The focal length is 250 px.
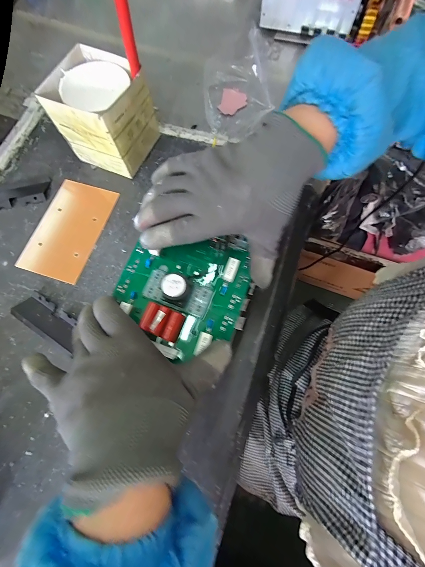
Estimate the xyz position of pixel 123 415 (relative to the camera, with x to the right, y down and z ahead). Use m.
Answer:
(-0.055, 0.081, 0.153)

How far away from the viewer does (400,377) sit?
0.181m

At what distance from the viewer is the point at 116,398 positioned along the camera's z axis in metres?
0.160

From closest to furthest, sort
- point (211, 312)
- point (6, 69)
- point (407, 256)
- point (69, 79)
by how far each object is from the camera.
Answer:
point (211, 312), point (69, 79), point (6, 69), point (407, 256)

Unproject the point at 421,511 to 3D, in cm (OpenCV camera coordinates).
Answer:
(11.2, 12.2, 13.3)

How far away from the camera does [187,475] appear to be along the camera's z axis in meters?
0.279

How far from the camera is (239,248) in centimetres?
26.3

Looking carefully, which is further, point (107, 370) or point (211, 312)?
point (211, 312)

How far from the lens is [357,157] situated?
21.5cm

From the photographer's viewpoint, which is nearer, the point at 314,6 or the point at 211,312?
the point at 211,312

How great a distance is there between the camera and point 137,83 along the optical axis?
34.1cm

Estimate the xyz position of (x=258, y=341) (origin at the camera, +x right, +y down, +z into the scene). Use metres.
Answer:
(0.060, 0.075, 0.323)

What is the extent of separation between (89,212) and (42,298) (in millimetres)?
148

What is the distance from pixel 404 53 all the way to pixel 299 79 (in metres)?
0.077

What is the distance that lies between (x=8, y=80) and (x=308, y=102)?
646 mm

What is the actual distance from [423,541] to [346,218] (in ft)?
2.455

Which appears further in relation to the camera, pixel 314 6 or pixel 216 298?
pixel 314 6

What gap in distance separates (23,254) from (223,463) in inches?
15.85

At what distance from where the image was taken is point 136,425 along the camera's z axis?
0.480 feet

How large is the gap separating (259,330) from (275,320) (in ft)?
0.092

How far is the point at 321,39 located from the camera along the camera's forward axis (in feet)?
0.641

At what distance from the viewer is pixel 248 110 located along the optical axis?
45.8 centimetres

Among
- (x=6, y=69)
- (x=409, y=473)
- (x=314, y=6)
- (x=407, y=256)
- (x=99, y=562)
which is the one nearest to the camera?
(x=99, y=562)
